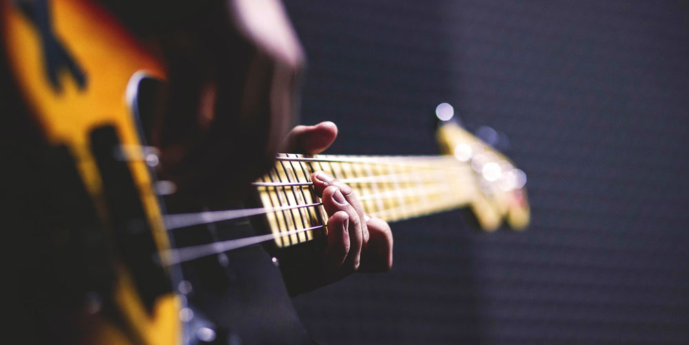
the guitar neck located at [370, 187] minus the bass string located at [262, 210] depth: 0.164 metres
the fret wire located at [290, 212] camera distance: 0.565 metres
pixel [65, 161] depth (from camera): 0.392 metres
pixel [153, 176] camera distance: 0.432 metres
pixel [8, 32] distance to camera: 0.378 metres
